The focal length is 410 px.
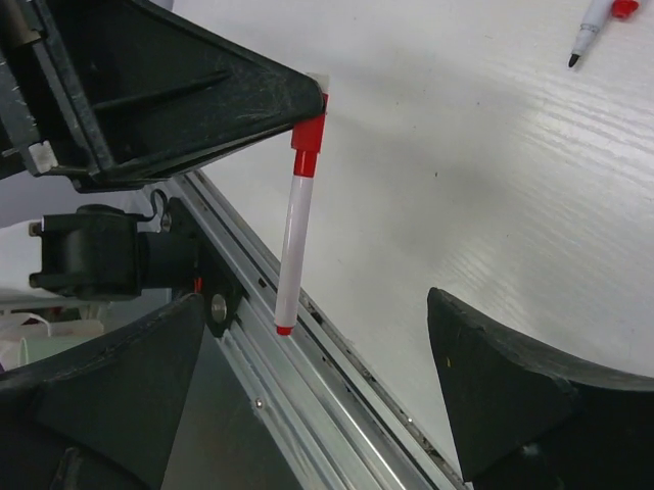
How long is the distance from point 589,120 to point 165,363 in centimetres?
20.1

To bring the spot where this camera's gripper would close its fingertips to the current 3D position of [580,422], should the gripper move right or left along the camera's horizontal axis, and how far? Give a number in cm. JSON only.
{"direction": "right", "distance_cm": 4.2}

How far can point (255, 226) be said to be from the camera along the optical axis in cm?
39.1

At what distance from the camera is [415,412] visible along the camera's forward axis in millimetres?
250

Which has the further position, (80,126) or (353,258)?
(353,258)

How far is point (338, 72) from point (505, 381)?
27.8 centimetres

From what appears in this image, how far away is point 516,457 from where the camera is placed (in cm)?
7.8

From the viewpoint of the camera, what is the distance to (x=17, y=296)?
1.135 feet

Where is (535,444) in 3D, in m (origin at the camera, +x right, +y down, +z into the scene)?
(0.037, 0.035, 0.070)

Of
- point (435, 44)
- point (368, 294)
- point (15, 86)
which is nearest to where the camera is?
point (15, 86)

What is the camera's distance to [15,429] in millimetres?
60

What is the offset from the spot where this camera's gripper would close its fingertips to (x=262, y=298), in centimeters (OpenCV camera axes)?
(-5.7, 2.8, 22.7)

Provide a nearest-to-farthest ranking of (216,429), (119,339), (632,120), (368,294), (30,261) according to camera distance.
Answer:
(119,339)
(632,120)
(368,294)
(30,261)
(216,429)

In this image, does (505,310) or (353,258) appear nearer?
(505,310)

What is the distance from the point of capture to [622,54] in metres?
0.17

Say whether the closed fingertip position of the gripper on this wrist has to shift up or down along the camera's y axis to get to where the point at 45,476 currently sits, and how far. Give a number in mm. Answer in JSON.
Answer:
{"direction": "down", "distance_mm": 20}

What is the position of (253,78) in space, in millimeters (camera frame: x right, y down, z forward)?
(-28, -63, 148)

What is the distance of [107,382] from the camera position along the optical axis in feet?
0.28

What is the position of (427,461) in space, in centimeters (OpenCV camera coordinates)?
(6.1, 13.1, 24.6)

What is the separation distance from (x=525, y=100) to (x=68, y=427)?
0.738ft

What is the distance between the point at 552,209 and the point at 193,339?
6.75 inches

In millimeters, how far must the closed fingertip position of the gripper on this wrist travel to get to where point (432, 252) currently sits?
117

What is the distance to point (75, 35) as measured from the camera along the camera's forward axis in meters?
0.14

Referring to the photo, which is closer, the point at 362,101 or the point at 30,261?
the point at 362,101

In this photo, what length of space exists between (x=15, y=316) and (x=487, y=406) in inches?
26.46

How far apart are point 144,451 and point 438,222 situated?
0.629 ft

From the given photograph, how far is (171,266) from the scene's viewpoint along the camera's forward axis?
41.9 cm
